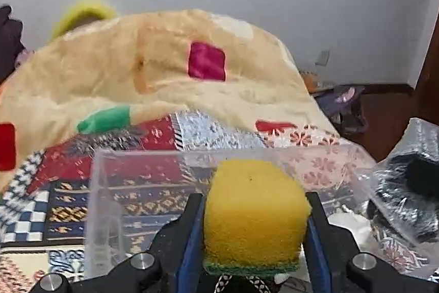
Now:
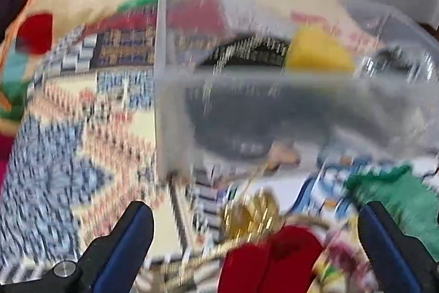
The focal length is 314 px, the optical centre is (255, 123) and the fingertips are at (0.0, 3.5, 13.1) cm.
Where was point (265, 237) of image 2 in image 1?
out of view
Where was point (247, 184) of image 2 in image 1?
out of view
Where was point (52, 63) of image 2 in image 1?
[8, 223]
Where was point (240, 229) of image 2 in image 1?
out of view
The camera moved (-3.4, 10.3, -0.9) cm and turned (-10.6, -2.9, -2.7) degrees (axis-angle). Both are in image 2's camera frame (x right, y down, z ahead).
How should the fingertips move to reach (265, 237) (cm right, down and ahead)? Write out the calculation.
Match in image 1: out of view, so can't triangulate
Depth by eye ≈ 13.9 cm
Right of the camera ≈ 0.4 cm
Down from the camera ≈ 5.3 cm
Offset = (right, down, depth) - fingertips = (0.4, 5.3, 13.9) - (0.0, 3.5, 13.1) = (0.4, 1.8, 0.8) cm
Between the fingers? no
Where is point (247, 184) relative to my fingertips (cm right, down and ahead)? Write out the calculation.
Match in image 1: out of view, so can't triangulate
Depth by eye ≈ 19.6 cm
Right of the camera = (x - centre x) * depth / focal length = (247 - 255) * 19.6 / 314 = -0.5 cm
Down from the camera = (y - centre y) * depth / focal length = (184 - 123) * 19.6 / 314 = 3.8 cm
Offset = (right, down, depth) - fingertips = (-0.5, 3.8, 19.6) - (0.0, 3.5, 13.1) = (-0.5, 0.3, 6.5) cm
Between the fingers? no
